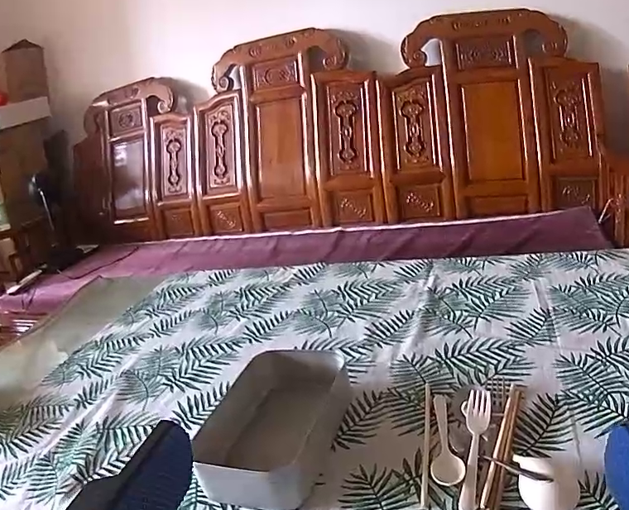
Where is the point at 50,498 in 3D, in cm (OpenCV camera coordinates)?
(-32.1, 27.1, 49.0)

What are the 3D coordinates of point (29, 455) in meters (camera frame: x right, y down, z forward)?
(-0.398, 0.257, 0.576)

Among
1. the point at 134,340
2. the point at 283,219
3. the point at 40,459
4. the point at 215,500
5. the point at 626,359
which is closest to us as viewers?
the point at 215,500

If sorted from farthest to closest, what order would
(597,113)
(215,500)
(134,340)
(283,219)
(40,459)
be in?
1. (283,219)
2. (597,113)
3. (134,340)
4. (40,459)
5. (215,500)

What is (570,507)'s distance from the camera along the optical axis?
1.149 feet

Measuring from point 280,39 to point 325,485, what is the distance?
153.5cm

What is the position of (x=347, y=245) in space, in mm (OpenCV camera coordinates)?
(93, -28, 1458)

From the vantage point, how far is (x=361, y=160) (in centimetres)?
161.6

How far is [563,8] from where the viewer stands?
4.302 ft

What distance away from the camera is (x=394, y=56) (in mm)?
1565

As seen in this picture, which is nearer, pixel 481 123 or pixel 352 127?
pixel 481 123

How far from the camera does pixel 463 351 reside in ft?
2.062

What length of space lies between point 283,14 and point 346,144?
20.89 inches

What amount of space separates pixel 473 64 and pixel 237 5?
2.869ft

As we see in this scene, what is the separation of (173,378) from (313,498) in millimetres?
340

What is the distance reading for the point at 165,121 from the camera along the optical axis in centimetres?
189.4

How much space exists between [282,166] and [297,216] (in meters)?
0.178

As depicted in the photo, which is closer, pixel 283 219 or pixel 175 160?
pixel 283 219

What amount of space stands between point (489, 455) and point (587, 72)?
51.68 inches

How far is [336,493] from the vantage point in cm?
44.4

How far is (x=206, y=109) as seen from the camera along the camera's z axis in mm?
1818

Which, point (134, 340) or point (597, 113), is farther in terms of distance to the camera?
point (597, 113)

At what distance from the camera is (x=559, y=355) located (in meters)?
0.569
